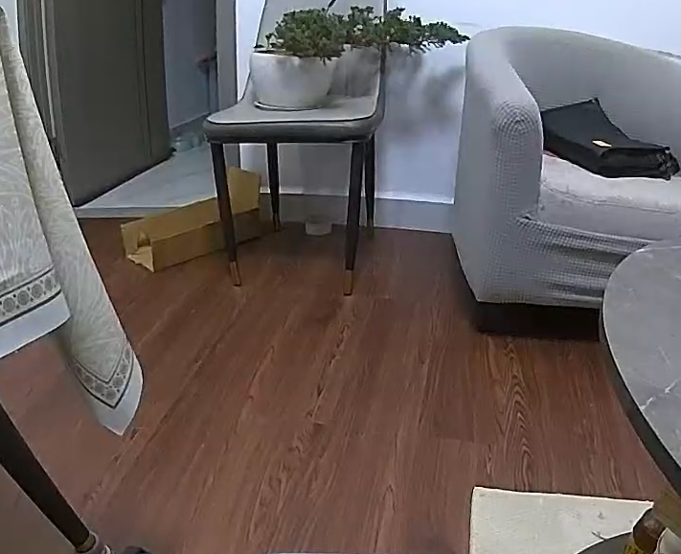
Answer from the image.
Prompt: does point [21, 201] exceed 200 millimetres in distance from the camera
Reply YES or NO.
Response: YES

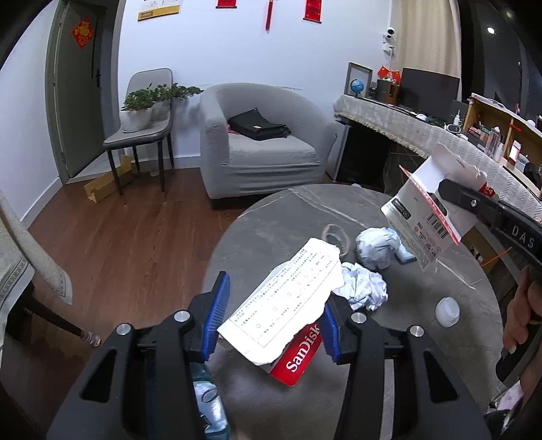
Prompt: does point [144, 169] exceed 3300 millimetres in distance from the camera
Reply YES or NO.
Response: NO

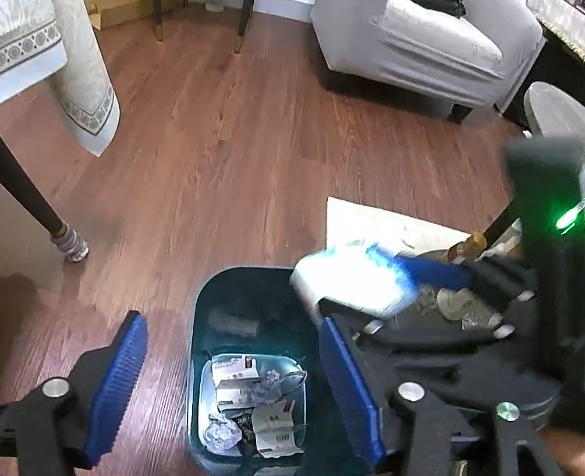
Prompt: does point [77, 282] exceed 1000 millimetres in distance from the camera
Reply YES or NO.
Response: NO

